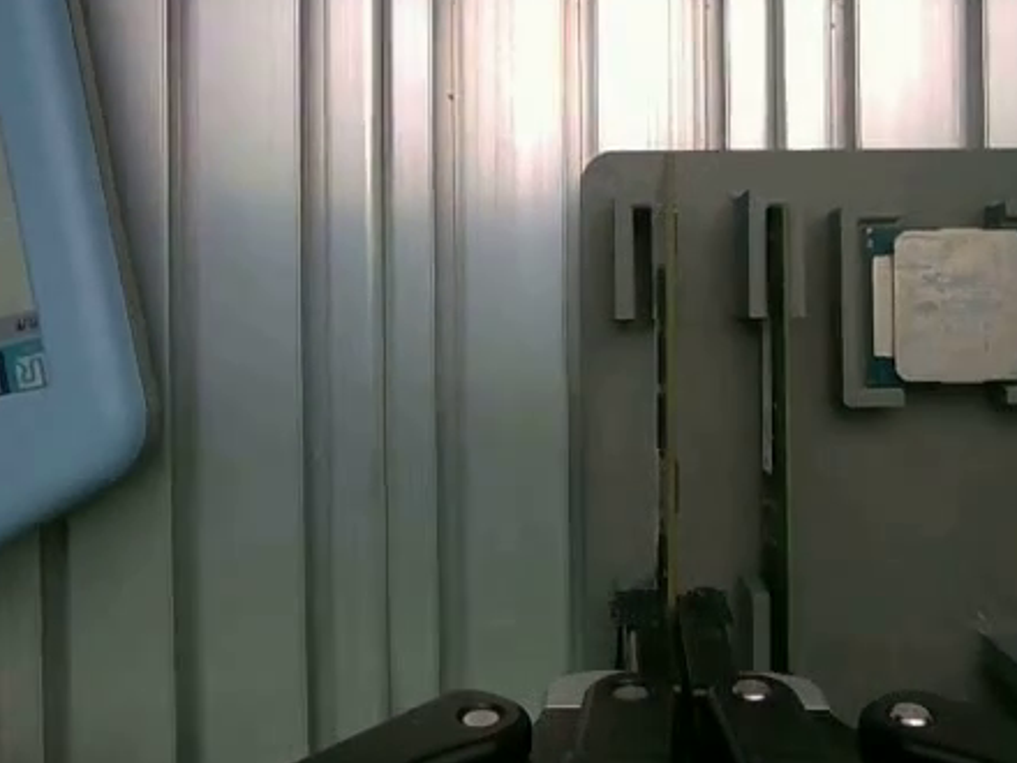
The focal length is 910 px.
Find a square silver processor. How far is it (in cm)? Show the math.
Position in the image: (958, 290)
Endpoints: (958, 230), (958, 382)
Size in the image = 382 - 230 = 152 px
True size ≈ 4.3 cm
Depth = focal length · true size / size in the image = 910 · 4.3 / 152 = 25.7 cm
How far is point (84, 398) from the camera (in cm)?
23.5
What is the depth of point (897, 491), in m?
0.268
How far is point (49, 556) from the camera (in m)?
0.271
